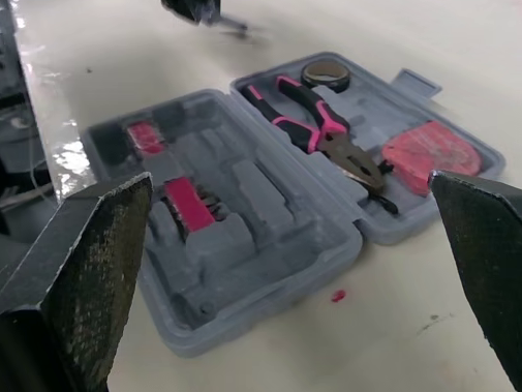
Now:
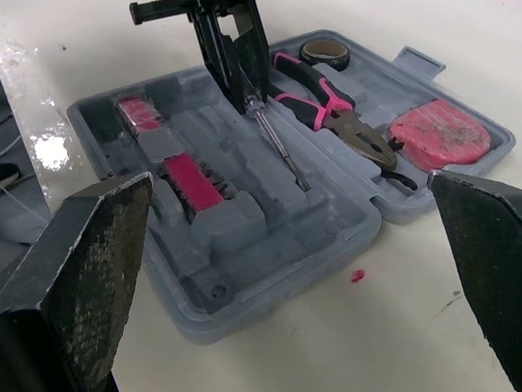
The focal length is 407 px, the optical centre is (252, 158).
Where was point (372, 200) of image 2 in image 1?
[356, 222]
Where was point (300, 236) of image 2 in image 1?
[285, 256]
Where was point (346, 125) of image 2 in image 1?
[338, 148]
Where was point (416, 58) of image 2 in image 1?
[413, 80]
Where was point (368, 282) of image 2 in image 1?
[348, 302]
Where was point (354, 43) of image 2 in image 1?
[354, 65]
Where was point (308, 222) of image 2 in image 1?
[294, 243]
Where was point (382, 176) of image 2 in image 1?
[370, 199]
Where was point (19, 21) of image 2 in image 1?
[50, 45]
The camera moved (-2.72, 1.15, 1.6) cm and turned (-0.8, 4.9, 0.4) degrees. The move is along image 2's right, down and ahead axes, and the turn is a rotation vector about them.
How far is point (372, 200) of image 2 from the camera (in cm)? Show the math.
Match in image 1: (356, 222)
Lens distortion: small
With the camera's turn undone = (356, 222) rotated by (0.8, -4.9, -0.4) degrees = (320, 215)
Parallax in x = 320 − 372 = -52 px
Pixels from centre = 320 − 252 = 68 px
Depth = (focal length × move right − pixels from centre × move ahead) ÷ parallax = (407 × (-2.72) − 68 × 1.6) ÷ (-52) = (-1107.04 − 108.8) ÷ (-52) = -1215.84 ÷ (-52) = 23.4 cm
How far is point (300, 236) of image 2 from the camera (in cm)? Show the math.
Match in image 1: (285, 256)
Lens distortion: small
With the camera's turn undone = (285, 256) rotated by (0.8, -4.9, -0.4) degrees = (251, 250)
Parallax in x = 251 − 300 = -49 px
Pixels from centre = 251 − 252 = -1 px
Depth = (focal length × move right − pixels from centre × move ahead) ÷ parallax = (407 × (-2.72) − (-1) × 1.6) ÷ (-49) = (-1107.04 − (-1.6)) ÷ (-49) = -1105.44 ÷ (-49) = 22.6 cm
